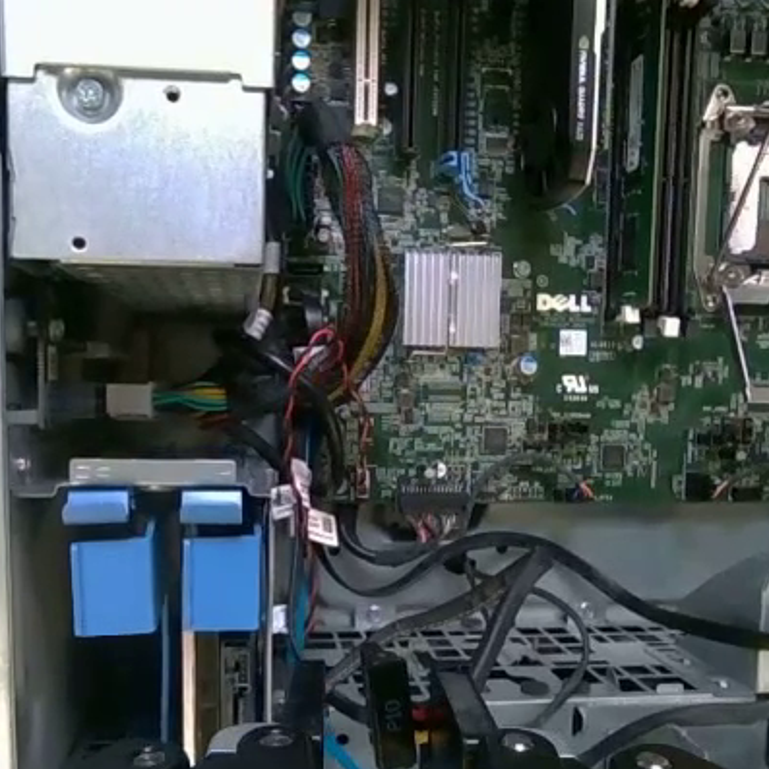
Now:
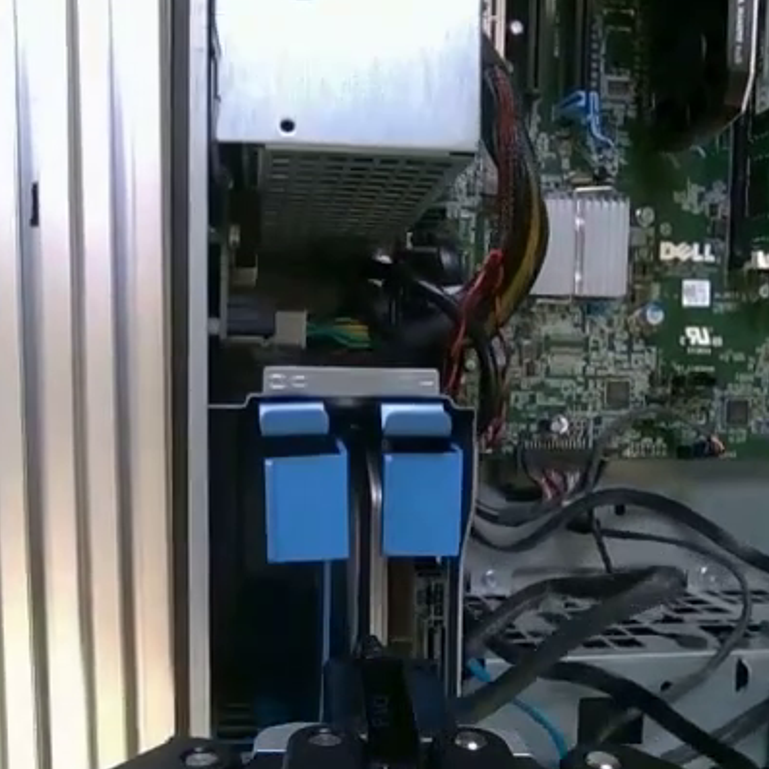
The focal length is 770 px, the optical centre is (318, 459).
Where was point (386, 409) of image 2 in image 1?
[186, 497]
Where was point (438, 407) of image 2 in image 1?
[236, 495]
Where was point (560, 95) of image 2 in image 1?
[438, 153]
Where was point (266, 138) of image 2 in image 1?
[58, 255]
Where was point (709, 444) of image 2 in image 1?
[578, 491]
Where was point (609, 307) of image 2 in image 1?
[486, 356]
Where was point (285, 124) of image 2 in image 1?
[77, 242]
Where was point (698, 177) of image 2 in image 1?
[575, 230]
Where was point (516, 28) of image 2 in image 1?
[390, 90]
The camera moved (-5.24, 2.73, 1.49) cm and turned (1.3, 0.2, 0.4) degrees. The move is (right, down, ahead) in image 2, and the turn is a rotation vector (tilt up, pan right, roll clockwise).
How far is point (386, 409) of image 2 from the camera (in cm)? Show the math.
In image 1: (186, 497)
Lens distortion: small
Without the rotation = (186, 497) rotated by (-1.3, -0.2, -0.4) degrees = (183, 515)
Parallax in x = 183 - 386 = -203 px
Pixels from centre = 183 - 318 = -135 px
Depth = (focal length × move right - pixels from centre × move ahead) / parallax = (770 × (-5.24) - (-135) × 1.49) / (-203) = (-4034.8 - (-201.15)) / (-203) = -3833.65 / (-203) = 18.9 cm
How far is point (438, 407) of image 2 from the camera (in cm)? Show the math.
In image 1: (236, 495)
Lens distortion: small
Without the rotation = (236, 495) rotated by (-1.3, -0.2, -0.4) degrees = (233, 513)
Parallax in x = 233 - 438 = -205 px
Pixels from centre = 233 - 318 = -85 px
Depth = (focal length × move right - pixels from centre × move ahead) / parallax = (770 × (-5.24) - (-85) × 1.49) / (-205) = (-4034.8 - (-126.65)) / (-205) = -3908.15 / (-205) = 19.1 cm
